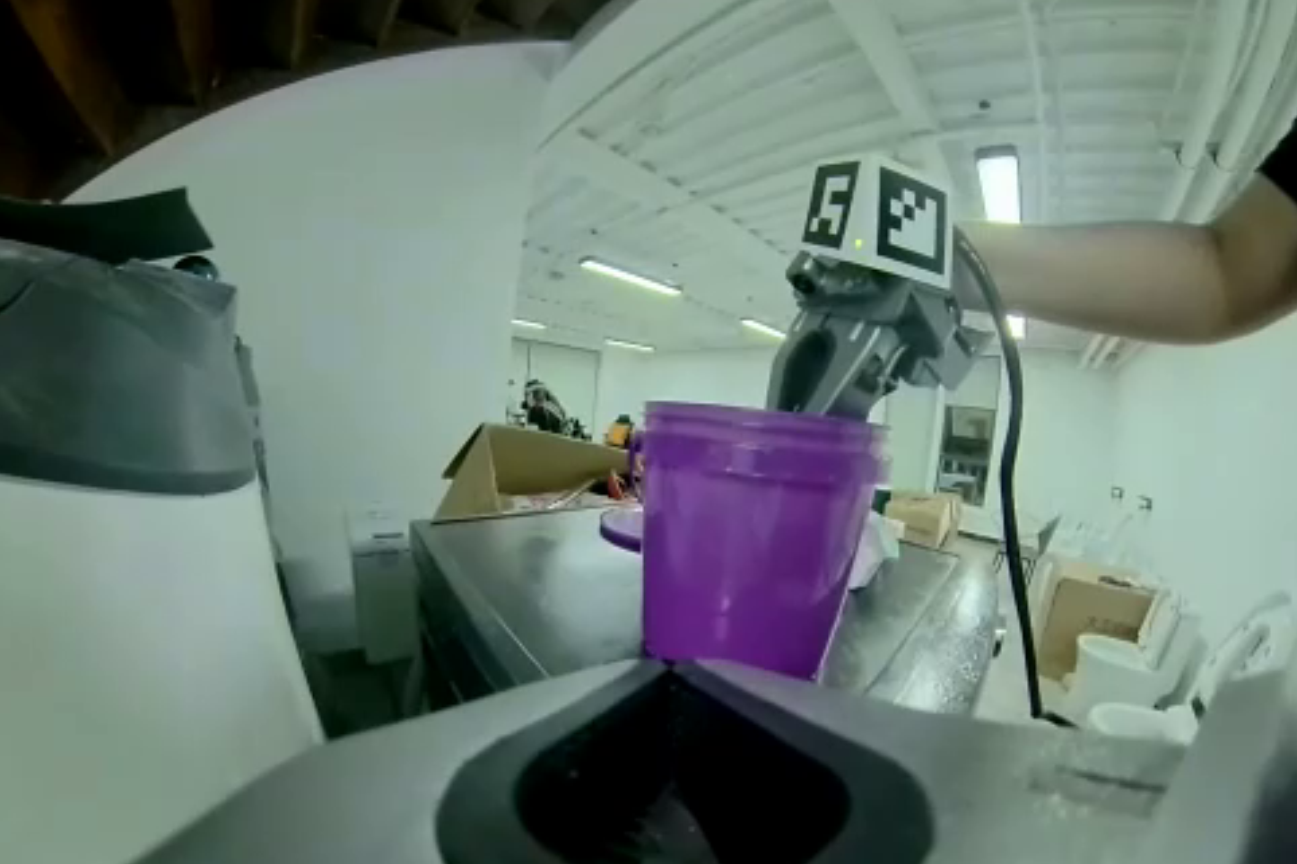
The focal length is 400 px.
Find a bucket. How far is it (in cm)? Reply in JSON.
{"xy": [754, 499], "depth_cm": 20.6}
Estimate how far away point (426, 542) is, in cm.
40.3
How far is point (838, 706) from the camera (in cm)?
7.6
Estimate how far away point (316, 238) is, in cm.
90.1
